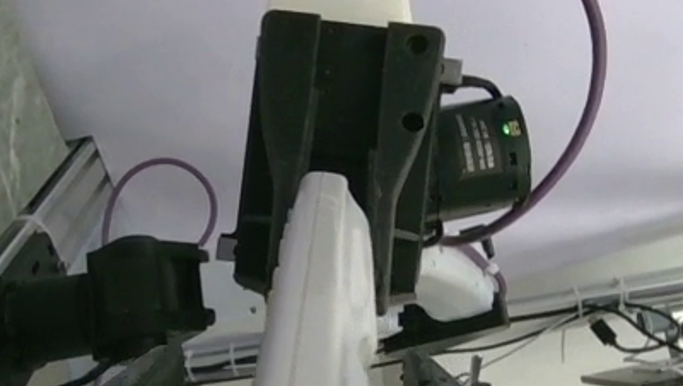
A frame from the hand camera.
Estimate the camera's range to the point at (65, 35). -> Around 74.4 cm.
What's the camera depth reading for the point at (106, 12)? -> Estimated at 73.7 cm.
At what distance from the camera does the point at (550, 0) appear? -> The point at (550, 0) sits about 77.5 cm away.
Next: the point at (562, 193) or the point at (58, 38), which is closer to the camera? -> Should be the point at (58, 38).
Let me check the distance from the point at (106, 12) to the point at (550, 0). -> Straight line: 44.3 cm.
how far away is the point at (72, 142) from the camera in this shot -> I'd say 78.6 cm.
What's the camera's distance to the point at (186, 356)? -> Close to 88.2 cm.
